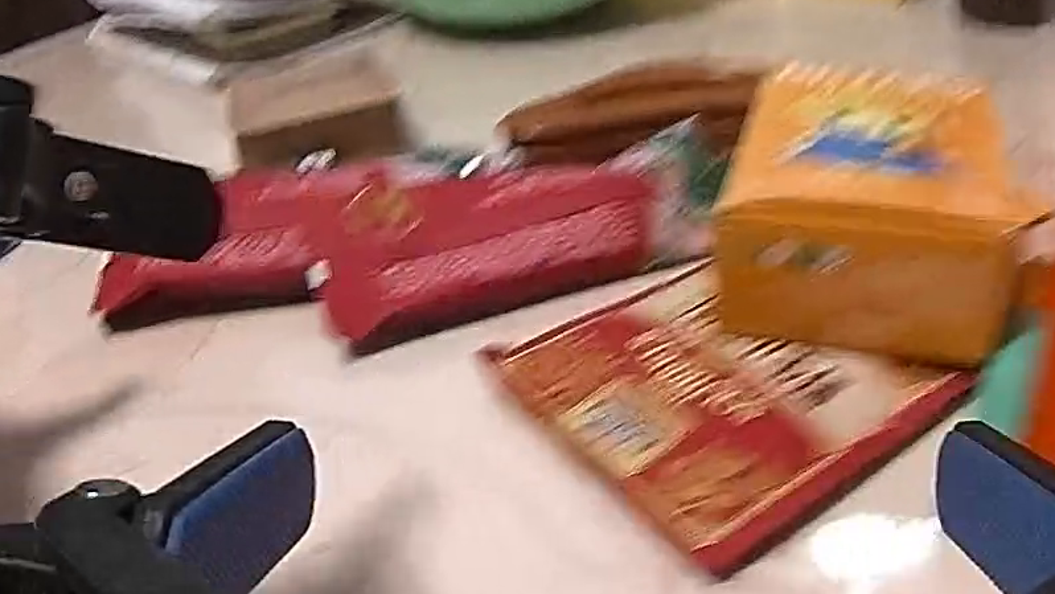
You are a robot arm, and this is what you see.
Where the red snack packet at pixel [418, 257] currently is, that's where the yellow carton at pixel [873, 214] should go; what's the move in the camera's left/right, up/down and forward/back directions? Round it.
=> 13 centimeters to the left, 1 centimeter down and 6 centimeters forward
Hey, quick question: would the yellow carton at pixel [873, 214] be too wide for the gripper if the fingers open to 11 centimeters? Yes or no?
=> No
